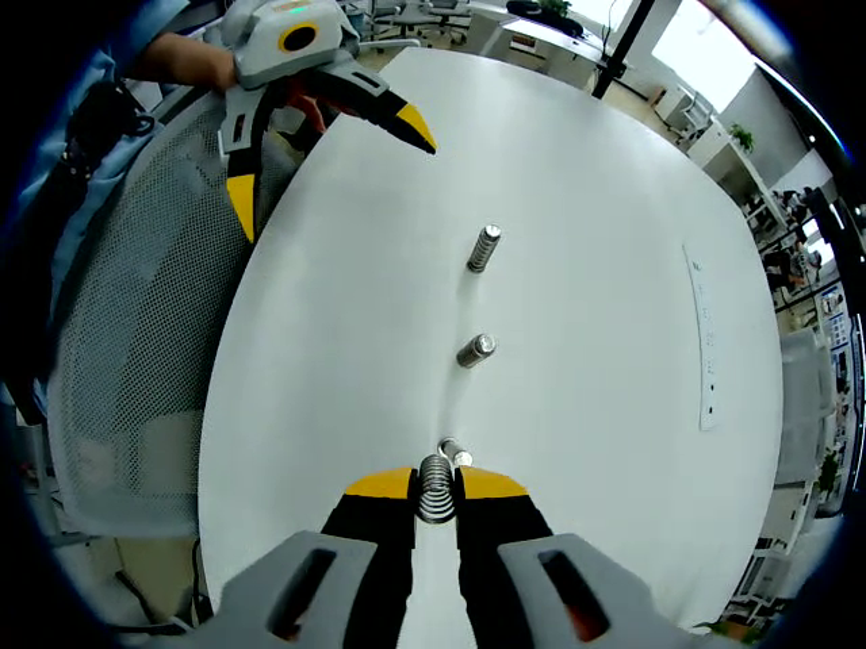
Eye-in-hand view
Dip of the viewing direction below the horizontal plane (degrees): 72°
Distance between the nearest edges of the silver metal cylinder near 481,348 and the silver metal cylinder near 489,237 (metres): 0.073 metres
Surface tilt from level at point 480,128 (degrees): 0°
